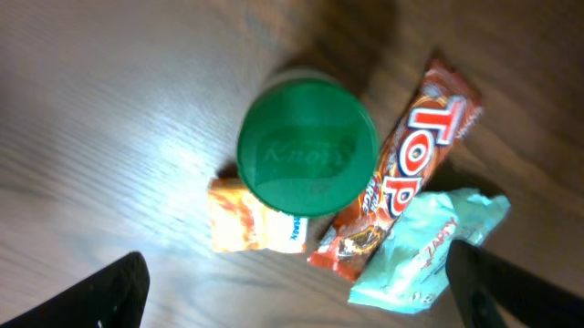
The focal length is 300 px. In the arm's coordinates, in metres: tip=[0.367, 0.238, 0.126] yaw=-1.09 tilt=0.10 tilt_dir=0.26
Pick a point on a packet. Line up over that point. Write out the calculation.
Packet: at (402, 281)
Where the gripper would land: (287, 200)
Gap right in the picture ≈ 0.090 m
Gap up in the picture ≈ -0.095 m
Picture right, in the arm's axes = (cos(yaw), sin(yaw)) = (cos(-1.09), sin(-1.09)) = (0.462, -0.887)
Picture up, in the arm's axes = (-sin(yaw), cos(yaw)) = (0.887, 0.462)
Move = gap right · picture right + gap up · picture up = 0.090 · (0.462, -0.887) + (-0.095) · (0.887, 0.462) = (-0.043, -0.124) m
New position = tip + move = (0.367, 0.238) + (-0.043, -0.124) = (0.324, 0.114) m
Length of the move = √((-0.043)² + (-0.124)²) = 0.131 m
Lined up before the move (within 0.02 m)? 0.131 ≥ 0.02, so no
